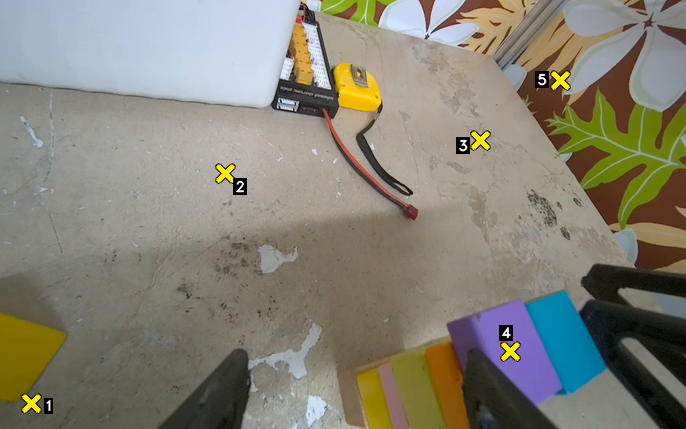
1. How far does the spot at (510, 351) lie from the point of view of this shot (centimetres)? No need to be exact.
approximately 10 centimetres
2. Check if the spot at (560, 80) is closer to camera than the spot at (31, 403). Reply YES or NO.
NO
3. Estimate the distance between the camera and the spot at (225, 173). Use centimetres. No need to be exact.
approximately 23 centimetres
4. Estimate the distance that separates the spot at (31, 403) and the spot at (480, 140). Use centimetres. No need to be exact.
approximately 48 centimetres
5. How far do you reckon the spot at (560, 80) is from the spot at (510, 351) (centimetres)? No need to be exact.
approximately 67 centimetres
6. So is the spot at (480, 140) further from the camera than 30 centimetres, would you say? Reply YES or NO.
YES
